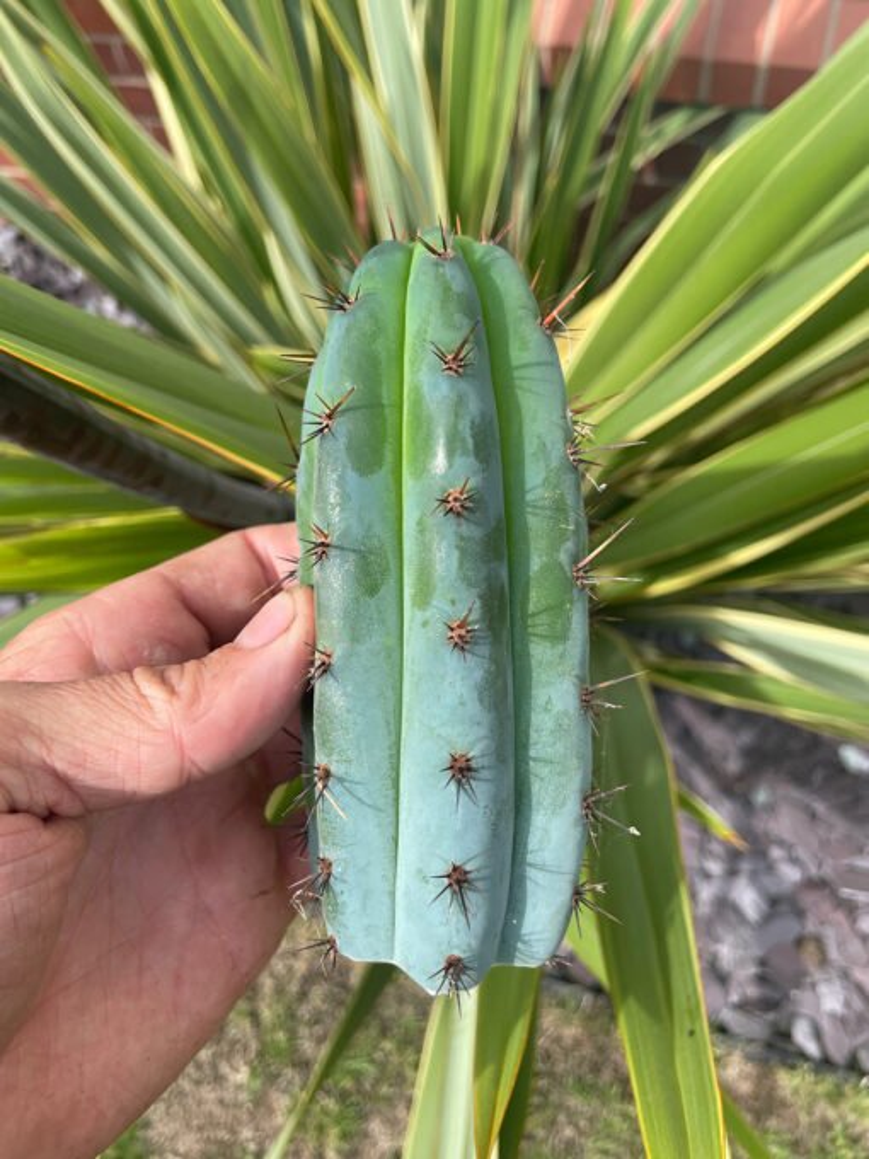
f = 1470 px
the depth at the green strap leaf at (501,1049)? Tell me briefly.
Approximately 0.604 m.
